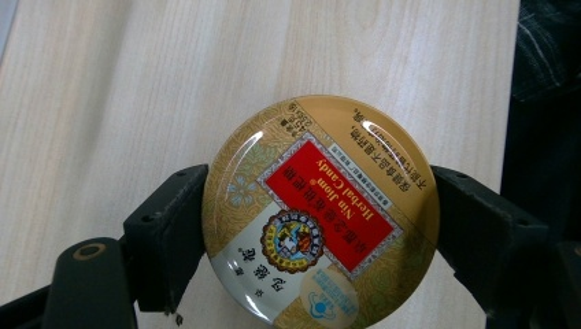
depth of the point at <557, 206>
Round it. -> about 0.19 metres
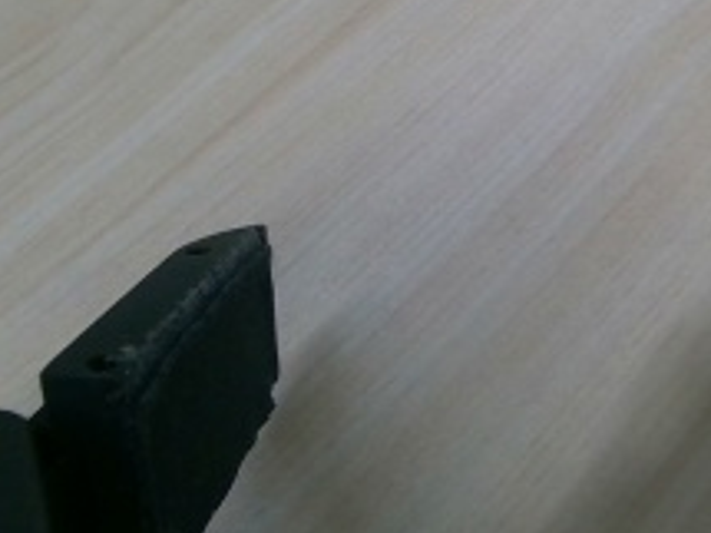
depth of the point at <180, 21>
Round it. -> about 0.15 metres
